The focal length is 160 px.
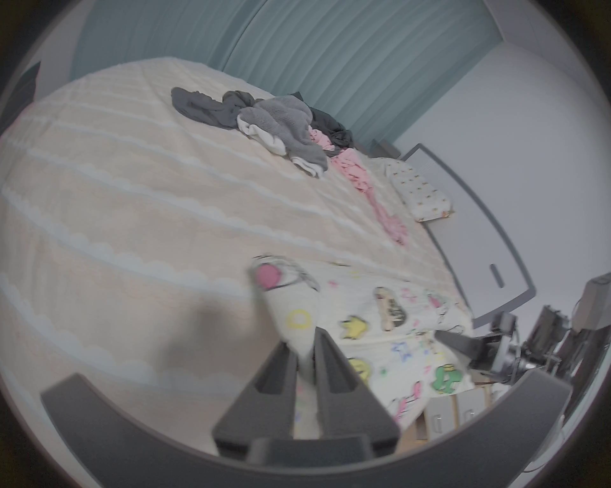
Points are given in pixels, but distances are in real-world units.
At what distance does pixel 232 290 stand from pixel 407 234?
53.6cm

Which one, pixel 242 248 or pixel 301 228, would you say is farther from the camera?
pixel 301 228

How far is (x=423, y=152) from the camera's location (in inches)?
44.85

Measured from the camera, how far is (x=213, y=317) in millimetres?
110

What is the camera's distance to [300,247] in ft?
0.687

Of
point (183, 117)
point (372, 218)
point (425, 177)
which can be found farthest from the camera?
point (425, 177)

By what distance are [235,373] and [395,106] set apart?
1.974m

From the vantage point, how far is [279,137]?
29.0 cm

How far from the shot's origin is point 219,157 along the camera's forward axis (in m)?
0.215

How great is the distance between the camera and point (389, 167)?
3.581ft

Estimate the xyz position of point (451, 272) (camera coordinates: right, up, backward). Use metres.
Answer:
(0.924, -0.179, -0.819)

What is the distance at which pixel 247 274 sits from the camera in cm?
14.9

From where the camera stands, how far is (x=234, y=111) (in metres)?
0.264

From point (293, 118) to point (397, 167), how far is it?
1.148 m

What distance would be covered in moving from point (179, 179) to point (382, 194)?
0.742 m

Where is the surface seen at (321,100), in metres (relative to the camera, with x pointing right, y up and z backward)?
(0.140, 1.181, -1.090)

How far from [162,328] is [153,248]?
0.216 feet

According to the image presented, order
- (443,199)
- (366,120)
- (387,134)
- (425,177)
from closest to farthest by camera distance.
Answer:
(443,199) < (425,177) < (366,120) < (387,134)

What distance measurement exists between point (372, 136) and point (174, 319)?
1984 millimetres

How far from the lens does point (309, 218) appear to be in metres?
0.255

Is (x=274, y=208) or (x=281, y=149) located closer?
(x=274, y=208)

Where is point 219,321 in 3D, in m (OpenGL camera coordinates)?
(-0.066, -0.060, -0.111)

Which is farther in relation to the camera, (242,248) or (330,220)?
(330,220)
